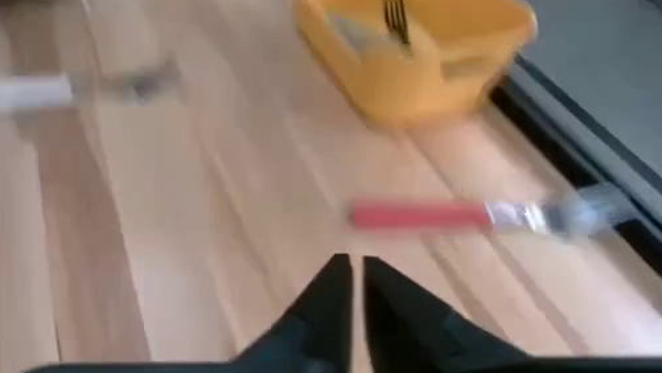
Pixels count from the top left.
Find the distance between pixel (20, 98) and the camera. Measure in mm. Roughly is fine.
328

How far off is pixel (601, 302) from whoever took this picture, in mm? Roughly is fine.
274

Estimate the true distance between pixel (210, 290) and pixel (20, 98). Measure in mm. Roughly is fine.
228

